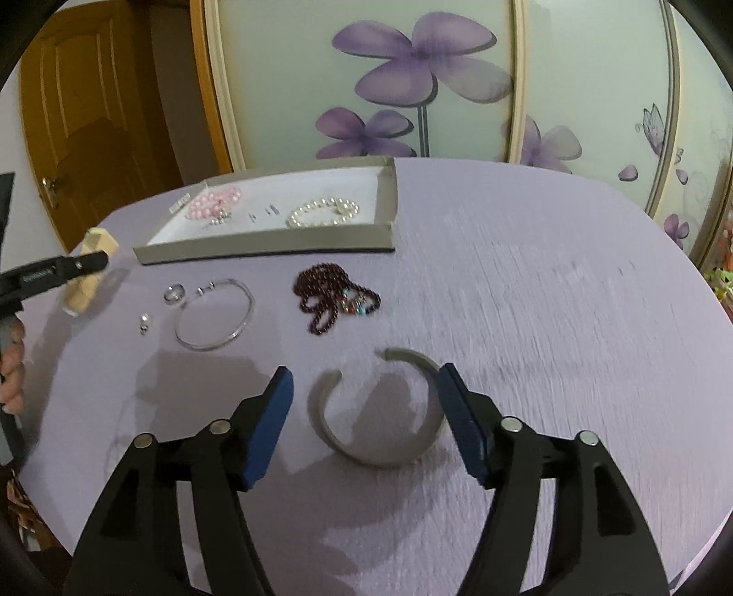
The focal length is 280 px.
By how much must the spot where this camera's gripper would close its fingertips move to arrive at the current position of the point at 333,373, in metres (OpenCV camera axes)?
(-0.019, 0.006, 0.023)

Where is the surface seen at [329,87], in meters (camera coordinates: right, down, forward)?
(-0.097, -0.550, 0.588)

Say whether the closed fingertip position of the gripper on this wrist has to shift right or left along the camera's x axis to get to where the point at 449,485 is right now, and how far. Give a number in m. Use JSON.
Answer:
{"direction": "right", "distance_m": 0.036}

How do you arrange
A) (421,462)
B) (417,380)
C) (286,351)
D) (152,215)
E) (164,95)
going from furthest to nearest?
(164,95) > (152,215) > (286,351) > (417,380) > (421,462)

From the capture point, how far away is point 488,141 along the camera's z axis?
0.664m

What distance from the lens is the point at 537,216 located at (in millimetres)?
268

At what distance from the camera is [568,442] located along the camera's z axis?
62 mm

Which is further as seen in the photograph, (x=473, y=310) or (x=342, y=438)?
(x=473, y=310)

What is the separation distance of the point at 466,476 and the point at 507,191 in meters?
0.336

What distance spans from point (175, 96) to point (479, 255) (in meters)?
2.324

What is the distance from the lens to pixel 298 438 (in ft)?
0.411

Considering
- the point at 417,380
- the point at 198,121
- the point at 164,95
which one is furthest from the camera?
the point at 198,121

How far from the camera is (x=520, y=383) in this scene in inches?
5.36

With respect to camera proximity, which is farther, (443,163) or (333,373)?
(443,163)

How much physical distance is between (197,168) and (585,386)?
249.9 centimetres

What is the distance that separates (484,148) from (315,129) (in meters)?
0.480

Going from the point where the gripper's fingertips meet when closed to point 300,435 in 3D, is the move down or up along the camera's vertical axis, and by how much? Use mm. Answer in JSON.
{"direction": "down", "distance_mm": 32}

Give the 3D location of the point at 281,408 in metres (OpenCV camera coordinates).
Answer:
(-0.032, 0.041, 0.097)

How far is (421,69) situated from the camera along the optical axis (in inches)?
21.31

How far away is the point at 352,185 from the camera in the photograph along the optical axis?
0.334 metres

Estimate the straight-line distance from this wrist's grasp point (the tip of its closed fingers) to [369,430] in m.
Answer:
0.028

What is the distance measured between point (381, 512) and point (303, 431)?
2.18 inches

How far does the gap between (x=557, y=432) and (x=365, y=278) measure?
0.537 ft

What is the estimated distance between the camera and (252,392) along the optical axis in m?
0.145

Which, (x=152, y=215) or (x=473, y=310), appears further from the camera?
(x=152, y=215)

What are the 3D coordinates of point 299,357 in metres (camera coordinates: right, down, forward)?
(-0.040, 0.036, 0.161)

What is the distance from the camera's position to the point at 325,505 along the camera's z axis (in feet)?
0.329
